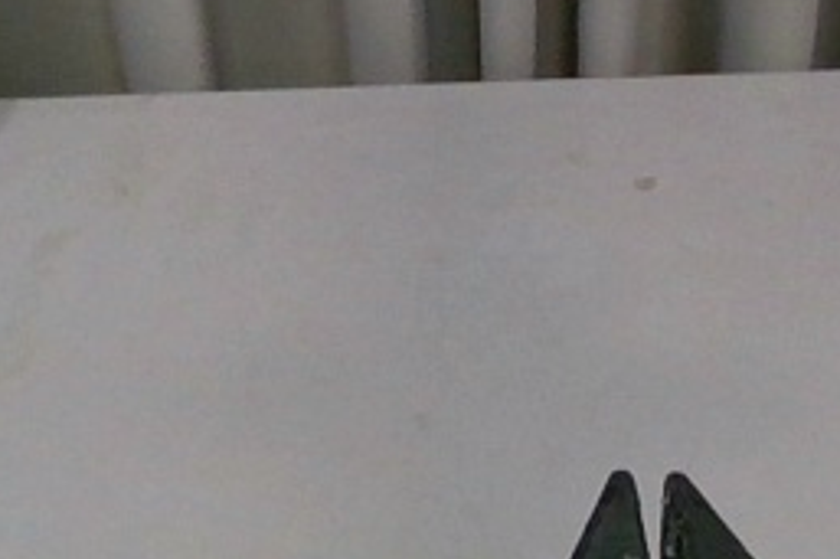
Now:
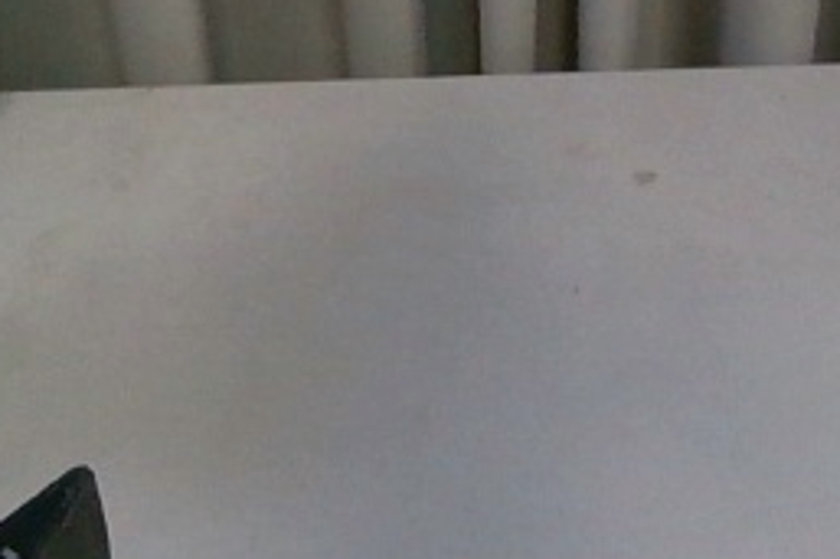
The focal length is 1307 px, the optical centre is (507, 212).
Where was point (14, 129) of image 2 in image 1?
[18, 135]
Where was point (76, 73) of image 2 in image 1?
[79, 80]
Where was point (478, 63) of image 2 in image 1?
[478, 68]
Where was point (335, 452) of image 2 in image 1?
[336, 457]
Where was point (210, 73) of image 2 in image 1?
[212, 79]
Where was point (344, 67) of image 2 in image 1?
[345, 72]
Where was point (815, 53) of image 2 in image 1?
[814, 56]
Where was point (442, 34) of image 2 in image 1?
[443, 38]
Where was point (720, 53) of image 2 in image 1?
[720, 55]
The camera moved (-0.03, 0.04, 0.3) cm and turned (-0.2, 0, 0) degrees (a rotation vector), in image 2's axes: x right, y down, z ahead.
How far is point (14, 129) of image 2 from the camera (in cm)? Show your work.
Same point in image 1: (18, 135)
Lens distortion: small
Without the rotation = (18, 135) rotated by (0.2, 0, 0) degrees = (18, 130)
Disparity in x = 18 - 14 = 4 px, too small to triangulate
Estimated depth ≈ 56.6 cm
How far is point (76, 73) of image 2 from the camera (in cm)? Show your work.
Same point in image 1: (79, 80)
Lens distortion: small
Without the rotation = (79, 80) rotated by (0.2, 0, 0) degrees = (79, 75)
Disparity in x = 79 - 76 = 3 px, too small to triangulate
Estimated depth ≈ 66.8 cm
